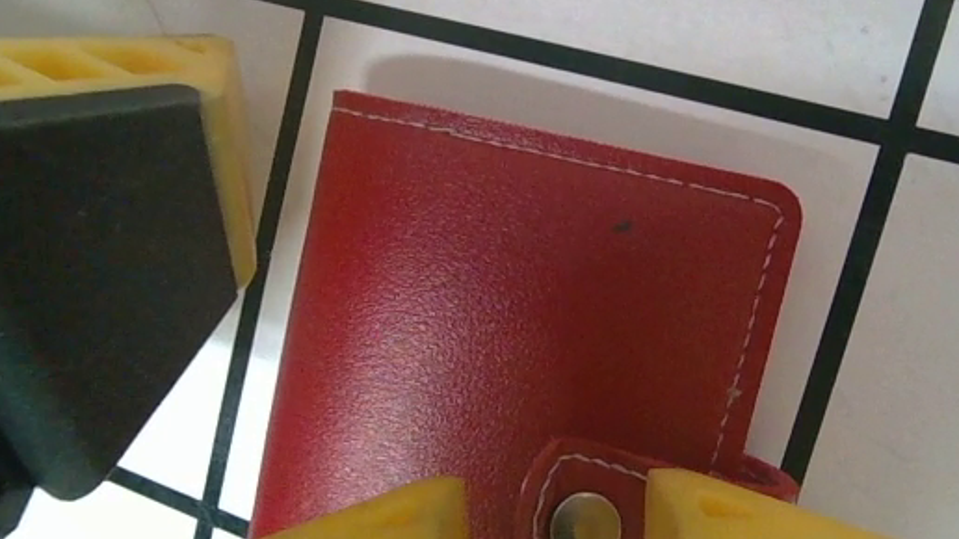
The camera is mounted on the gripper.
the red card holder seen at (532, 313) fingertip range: 0.03 m
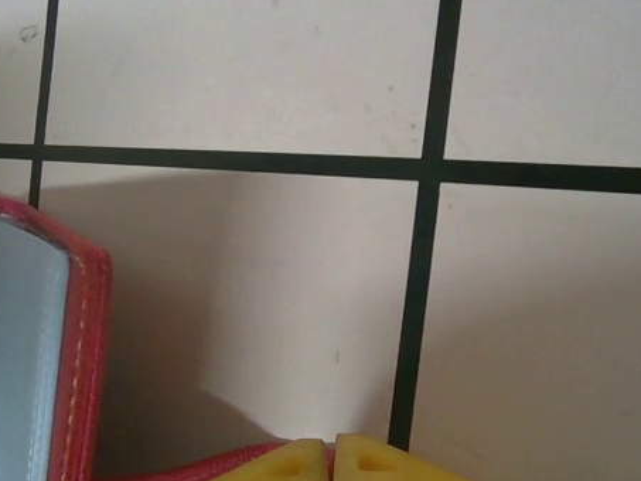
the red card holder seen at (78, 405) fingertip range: 0.04 m
